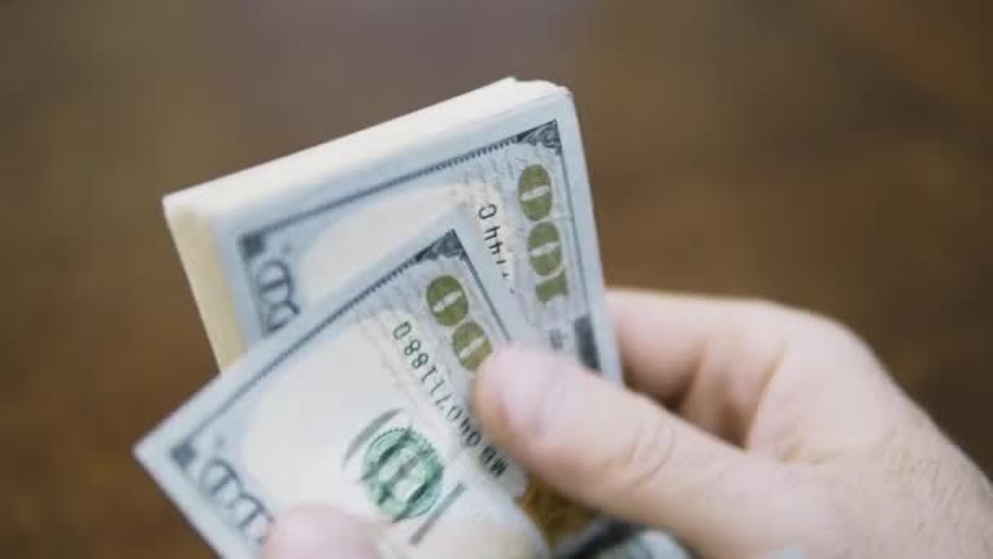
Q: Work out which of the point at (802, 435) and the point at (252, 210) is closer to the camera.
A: That would be the point at (252, 210).
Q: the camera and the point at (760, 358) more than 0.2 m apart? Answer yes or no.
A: Yes
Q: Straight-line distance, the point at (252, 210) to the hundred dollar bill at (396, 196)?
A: Straight line: 0.027 m.
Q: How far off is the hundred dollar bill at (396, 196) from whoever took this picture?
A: Maybe 0.265 m.
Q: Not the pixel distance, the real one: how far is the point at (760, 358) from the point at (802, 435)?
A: ~0.027 m
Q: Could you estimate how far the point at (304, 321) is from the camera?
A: Somewhere near 0.259 m.
